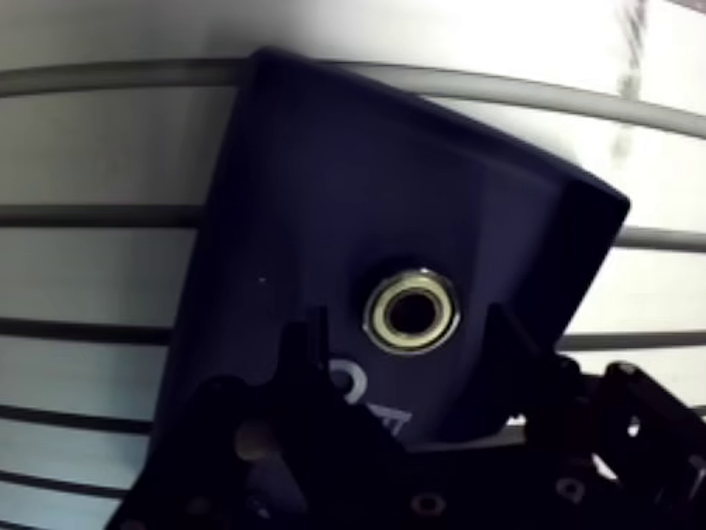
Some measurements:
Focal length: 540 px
Operator: Which is closer: the spot at (4,378), the spot at (357,181)? Tell me briefly.
Robot: The spot at (357,181), by the look of it.
Operator: What distance is the spot at (382,223) from the camera at? Tell me briefly.
Robot: 181 mm.
Operator: Tell me if the spot at (699,422) is nearer to the camera than 50 mm. True or false?
Robot: False
Operator: Can you tell how far the spot at (624,162) is from the camera? Tell me briefly.
Robot: Somewhere near 185 mm.
Operator: What distance is there between the spot at (357,181) and the spot at (491,275)? Answer in a sentence.
Robot: It's about 61 mm.
